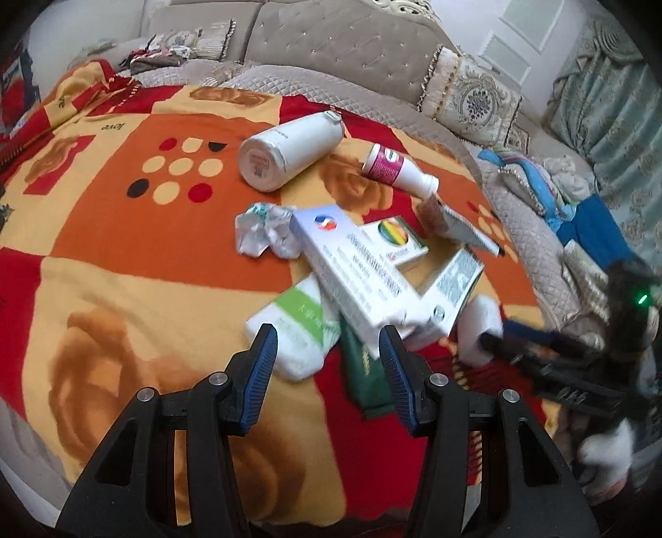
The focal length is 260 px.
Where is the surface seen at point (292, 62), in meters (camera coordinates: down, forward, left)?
(-1.230, 1.130, 0.207)

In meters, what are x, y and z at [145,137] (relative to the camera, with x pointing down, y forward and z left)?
(-0.202, 0.274, 0.277)

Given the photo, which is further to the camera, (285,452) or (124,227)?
(124,227)

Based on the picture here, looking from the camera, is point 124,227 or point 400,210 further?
point 400,210

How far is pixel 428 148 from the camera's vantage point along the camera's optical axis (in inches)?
20.67

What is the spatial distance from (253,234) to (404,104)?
148.4 centimetres

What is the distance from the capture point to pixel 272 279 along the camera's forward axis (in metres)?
0.208

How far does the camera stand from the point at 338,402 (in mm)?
163

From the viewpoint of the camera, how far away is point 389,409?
0.161 metres

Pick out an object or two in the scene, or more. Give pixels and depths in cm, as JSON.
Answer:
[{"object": "long white printed carton", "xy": [352, 265], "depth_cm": 17.5}]

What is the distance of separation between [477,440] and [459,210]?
349 millimetres

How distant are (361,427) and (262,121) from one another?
443mm

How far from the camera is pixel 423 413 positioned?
6.7 centimetres

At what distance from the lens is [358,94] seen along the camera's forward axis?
101.9cm

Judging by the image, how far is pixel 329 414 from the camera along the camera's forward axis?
157mm

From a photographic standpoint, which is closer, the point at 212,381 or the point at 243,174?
the point at 212,381

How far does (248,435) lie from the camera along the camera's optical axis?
13.4 centimetres

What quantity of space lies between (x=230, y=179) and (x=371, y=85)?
1.434 m
